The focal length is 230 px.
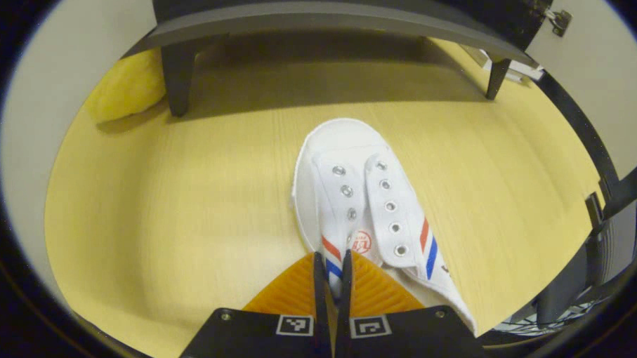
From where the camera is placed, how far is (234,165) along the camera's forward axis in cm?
18.8

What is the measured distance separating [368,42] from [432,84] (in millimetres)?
148

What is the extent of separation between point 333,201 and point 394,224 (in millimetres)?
44

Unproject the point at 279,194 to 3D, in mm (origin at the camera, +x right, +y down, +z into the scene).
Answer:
(-31, 14, 180)

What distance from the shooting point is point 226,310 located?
0.071m

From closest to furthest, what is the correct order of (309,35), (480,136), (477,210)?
1. (477,210)
2. (480,136)
3. (309,35)

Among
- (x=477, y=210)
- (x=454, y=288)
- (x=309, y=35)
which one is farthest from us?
(x=309, y=35)

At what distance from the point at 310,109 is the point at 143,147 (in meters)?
0.192

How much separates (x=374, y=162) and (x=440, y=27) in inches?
6.08

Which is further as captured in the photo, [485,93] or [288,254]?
[485,93]

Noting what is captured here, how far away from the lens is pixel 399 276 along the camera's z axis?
0.444 feet

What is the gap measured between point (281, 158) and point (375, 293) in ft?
0.474

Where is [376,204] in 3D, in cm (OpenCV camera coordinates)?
(3.8, 2.0, 14.5)

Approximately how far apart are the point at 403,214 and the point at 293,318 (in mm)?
104

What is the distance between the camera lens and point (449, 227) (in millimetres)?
168

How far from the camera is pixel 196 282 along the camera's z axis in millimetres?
138

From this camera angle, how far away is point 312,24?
0.413 feet

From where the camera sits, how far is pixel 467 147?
0.214 m

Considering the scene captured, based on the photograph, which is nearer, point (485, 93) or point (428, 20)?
point (428, 20)

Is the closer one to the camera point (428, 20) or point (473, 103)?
point (428, 20)

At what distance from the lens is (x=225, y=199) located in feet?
0.567

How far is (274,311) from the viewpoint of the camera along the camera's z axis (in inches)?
3.26

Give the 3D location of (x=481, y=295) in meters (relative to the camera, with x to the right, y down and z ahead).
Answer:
(0.143, 0.127, 0.135)
